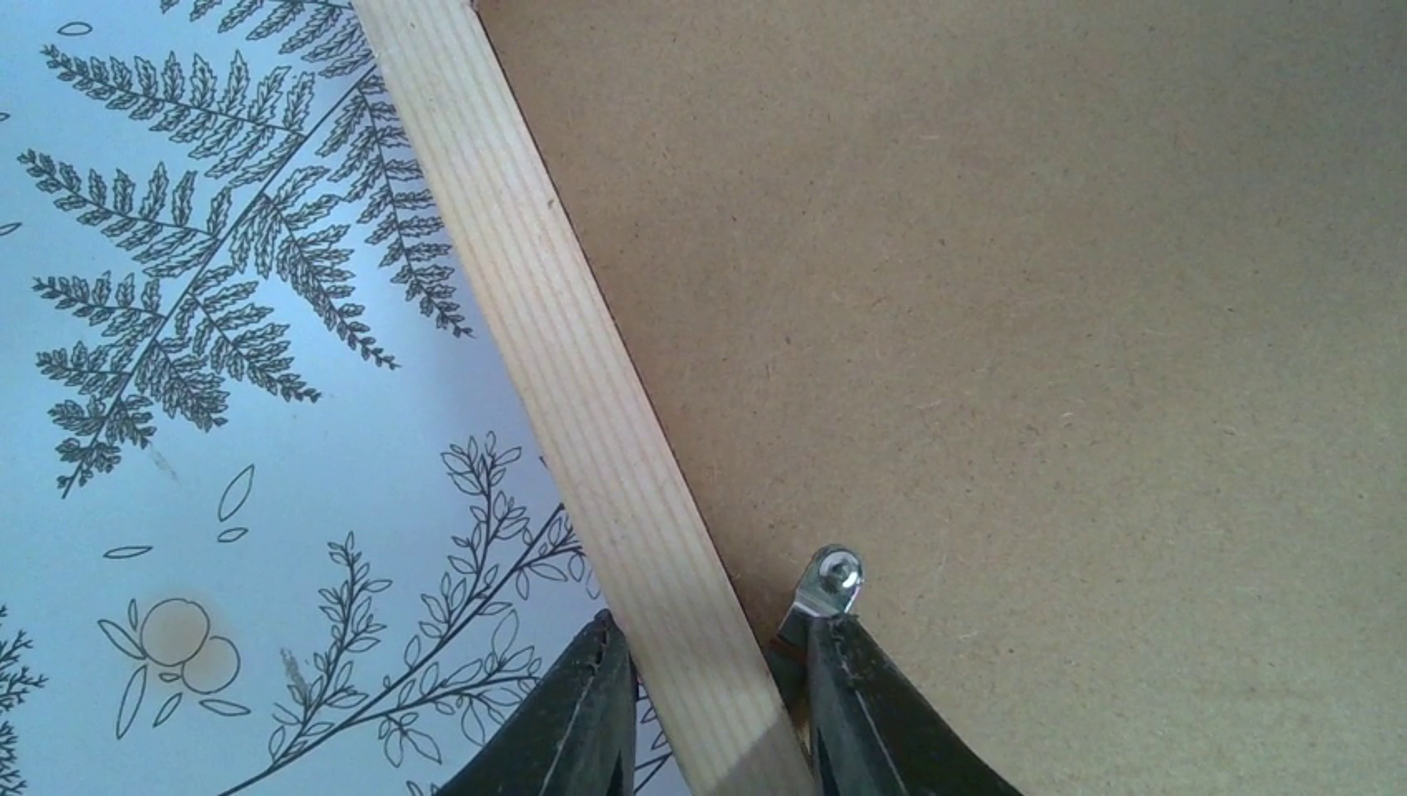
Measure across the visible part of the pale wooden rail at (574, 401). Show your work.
Actual size ≈ 1.6 cm
Edge pixels: (532, 420), (637, 373)
Size in the image = √((637 - 532)² + (420 - 373)²) = 115 px
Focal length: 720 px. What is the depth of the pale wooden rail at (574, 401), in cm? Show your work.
Distance from the camera = focal length × actual size / size in the image = 720 × 1.6 / 115 = 10.0 cm
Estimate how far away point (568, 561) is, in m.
0.110
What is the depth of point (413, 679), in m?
0.107
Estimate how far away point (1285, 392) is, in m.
0.120
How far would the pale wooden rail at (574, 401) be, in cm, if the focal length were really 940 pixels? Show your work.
Distance from the camera = focal length × actual size / size in the image = 940 × 1.6 / 115 = 13.1 cm
